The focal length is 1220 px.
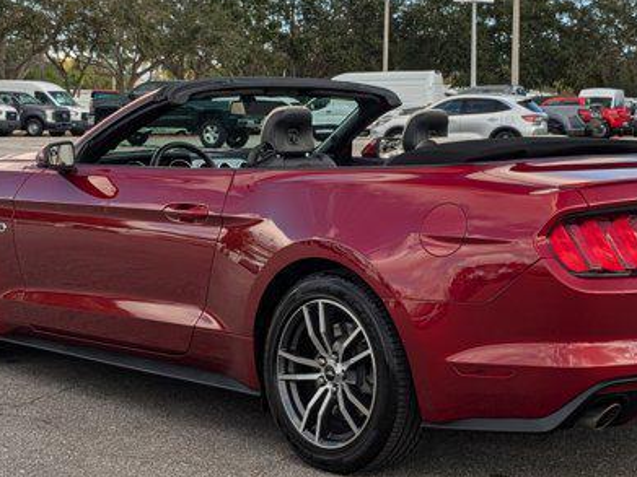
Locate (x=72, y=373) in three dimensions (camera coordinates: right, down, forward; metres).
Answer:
(-1.16, 0.64, 5.86)

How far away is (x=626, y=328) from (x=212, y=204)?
5.55ft

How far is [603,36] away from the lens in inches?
2612

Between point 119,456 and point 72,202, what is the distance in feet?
4.16

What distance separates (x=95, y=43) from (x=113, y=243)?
58.8 m

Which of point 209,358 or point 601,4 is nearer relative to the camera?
point 209,358

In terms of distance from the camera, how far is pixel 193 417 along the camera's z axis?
5.03 meters

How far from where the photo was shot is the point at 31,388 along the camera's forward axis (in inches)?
218

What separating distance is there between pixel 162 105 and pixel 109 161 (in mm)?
561

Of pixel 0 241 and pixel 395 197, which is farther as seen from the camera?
pixel 0 241

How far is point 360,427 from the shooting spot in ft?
13.7

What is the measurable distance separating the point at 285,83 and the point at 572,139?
4.59 ft

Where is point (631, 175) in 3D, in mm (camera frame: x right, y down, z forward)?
(1009, -205, 3899)

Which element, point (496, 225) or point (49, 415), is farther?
point (49, 415)

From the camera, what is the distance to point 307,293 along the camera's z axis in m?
4.23

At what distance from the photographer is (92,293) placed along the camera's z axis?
5147mm

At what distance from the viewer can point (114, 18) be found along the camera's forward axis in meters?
60.6

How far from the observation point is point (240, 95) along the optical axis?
5.19 m

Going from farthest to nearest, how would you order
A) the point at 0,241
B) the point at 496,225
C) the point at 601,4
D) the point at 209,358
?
1. the point at 601,4
2. the point at 0,241
3. the point at 209,358
4. the point at 496,225

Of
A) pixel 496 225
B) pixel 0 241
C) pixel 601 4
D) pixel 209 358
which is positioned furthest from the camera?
pixel 601 4

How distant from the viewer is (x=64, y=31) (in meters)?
61.7

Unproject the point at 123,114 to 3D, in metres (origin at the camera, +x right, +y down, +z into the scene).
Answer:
(-0.83, -0.52, 5.21)

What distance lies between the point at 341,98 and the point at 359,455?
1941mm
